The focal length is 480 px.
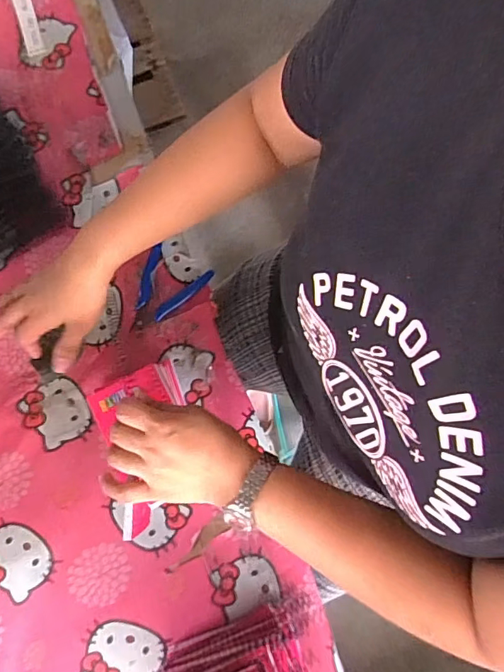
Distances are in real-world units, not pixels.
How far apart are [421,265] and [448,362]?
5.7 cm

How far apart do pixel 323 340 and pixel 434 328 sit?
99 millimetres

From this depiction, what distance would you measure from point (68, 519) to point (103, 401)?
0.486 feet

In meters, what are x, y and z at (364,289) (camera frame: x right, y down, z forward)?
(0.074, -0.031, 0.315)

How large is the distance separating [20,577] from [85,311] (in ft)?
1.007

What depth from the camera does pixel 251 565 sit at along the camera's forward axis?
0.527m

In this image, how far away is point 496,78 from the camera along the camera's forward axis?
0.711 ft

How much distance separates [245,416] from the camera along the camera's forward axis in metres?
0.562

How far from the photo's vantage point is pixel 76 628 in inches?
20.30

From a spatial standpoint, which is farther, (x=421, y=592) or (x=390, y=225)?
(x=421, y=592)

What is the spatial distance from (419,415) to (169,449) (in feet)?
0.669

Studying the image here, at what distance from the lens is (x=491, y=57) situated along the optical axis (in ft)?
0.709

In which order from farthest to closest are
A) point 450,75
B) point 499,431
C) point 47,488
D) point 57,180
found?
point 57,180
point 47,488
point 499,431
point 450,75

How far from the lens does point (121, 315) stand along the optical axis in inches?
23.22

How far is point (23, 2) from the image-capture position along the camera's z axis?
2.229 feet

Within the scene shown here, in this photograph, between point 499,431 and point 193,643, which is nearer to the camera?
point 499,431

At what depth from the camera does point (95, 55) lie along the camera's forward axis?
65.3 cm

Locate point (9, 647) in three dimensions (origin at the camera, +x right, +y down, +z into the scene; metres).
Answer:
(-0.260, 0.334, 0.513)

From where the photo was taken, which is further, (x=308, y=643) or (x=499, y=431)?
(x=308, y=643)

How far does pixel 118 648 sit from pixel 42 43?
77.0cm

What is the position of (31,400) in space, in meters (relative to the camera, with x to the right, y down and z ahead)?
(-0.261, 0.076, 0.568)

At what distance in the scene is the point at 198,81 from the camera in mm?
1380

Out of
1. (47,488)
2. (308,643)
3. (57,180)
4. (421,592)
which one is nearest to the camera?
(421,592)
